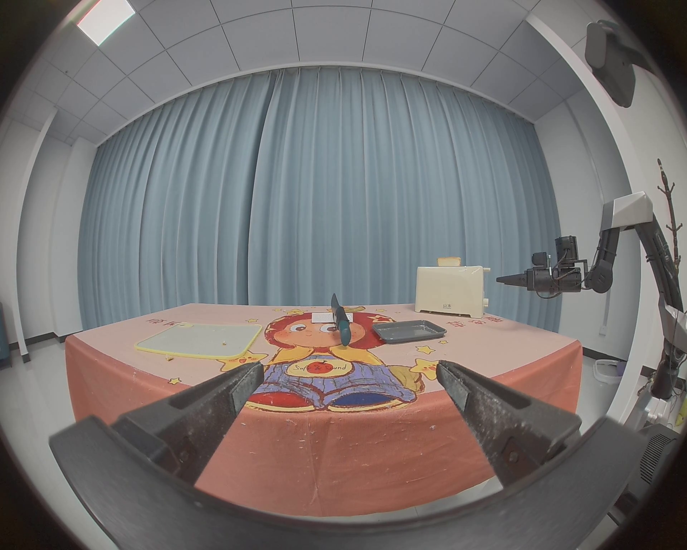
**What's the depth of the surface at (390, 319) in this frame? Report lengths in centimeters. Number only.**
54.9

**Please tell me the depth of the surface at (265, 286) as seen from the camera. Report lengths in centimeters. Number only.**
114.8

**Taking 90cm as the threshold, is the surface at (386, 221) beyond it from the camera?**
yes

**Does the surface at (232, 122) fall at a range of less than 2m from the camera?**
yes

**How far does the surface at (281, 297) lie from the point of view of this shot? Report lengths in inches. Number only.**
45.3

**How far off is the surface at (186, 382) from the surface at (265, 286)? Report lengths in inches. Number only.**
39.5

